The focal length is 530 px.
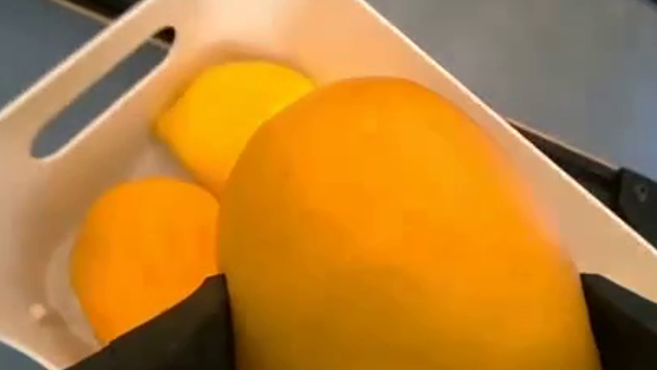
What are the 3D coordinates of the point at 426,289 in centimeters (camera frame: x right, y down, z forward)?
(1.5, 1.6, 8.1)

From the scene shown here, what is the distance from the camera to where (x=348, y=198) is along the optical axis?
0.090 metres

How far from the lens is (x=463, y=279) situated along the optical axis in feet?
0.266

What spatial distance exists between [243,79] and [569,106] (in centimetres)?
140.1

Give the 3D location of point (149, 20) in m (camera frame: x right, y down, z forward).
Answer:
(-0.052, -0.047, 0.158)

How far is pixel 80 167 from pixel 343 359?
5.39 inches

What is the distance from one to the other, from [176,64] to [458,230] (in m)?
0.133

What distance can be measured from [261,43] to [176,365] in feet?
0.473

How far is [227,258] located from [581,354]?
2.59 inches

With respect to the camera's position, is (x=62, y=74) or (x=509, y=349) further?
(x=62, y=74)

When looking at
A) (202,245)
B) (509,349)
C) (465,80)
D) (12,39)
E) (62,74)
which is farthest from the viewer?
(465,80)

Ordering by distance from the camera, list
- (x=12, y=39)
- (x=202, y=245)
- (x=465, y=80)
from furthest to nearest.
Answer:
(x=465, y=80) > (x=12, y=39) > (x=202, y=245)

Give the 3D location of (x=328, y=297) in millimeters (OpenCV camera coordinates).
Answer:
(0, 18, 86)

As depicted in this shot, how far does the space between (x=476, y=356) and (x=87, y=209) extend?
0.531ft

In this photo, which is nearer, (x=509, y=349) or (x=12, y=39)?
(x=509, y=349)

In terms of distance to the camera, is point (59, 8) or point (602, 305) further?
point (59, 8)

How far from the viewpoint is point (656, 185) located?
0.810 ft

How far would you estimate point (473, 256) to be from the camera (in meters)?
0.082

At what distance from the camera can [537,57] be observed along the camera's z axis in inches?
56.37

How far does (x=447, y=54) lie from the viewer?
4.480 ft

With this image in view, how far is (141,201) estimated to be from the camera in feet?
0.578

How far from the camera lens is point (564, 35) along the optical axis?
58.34 inches

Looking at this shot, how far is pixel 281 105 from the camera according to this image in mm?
190
